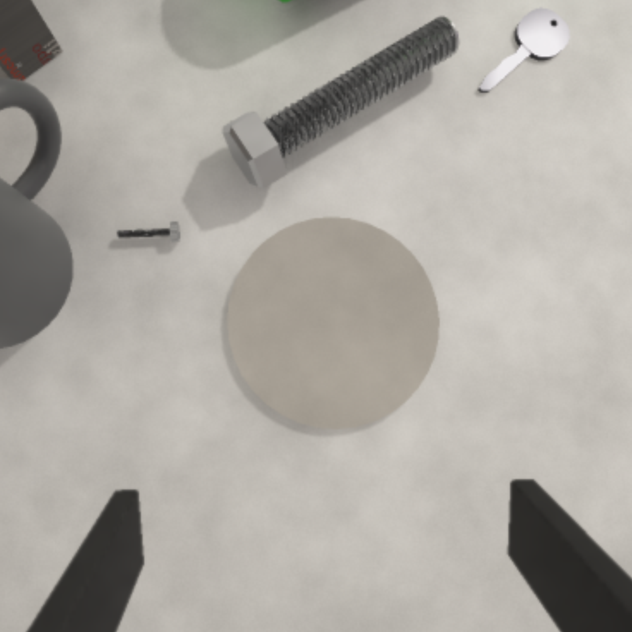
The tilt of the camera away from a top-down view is 9°.
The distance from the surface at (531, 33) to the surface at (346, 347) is 191 millimeters.
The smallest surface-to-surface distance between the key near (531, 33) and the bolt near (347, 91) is 22 millimeters.
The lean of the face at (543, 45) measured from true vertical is 89°.
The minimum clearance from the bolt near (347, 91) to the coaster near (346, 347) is 22 millimeters.
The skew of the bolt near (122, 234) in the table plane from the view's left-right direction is 3°.
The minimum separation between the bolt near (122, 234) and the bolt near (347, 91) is 40 millimeters.
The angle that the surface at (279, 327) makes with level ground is 0°.
